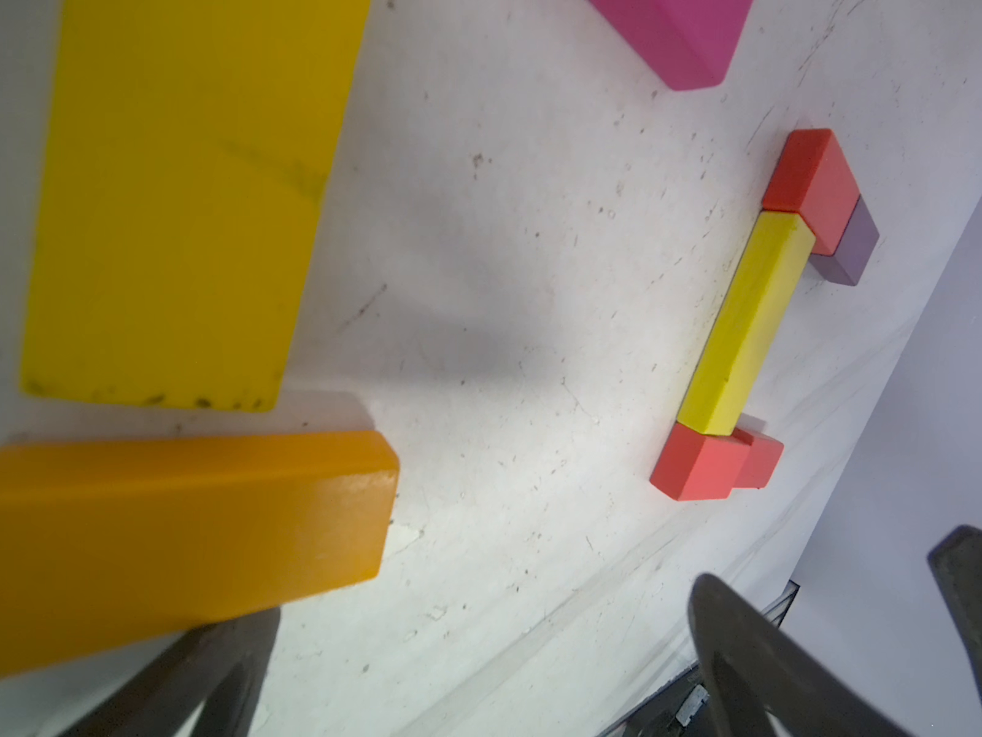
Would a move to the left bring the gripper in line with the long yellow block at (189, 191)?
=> Yes.
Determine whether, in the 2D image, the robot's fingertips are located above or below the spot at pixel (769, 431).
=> Below.
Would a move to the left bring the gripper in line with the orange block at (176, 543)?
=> Yes.
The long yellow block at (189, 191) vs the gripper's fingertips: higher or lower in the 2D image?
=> Higher.
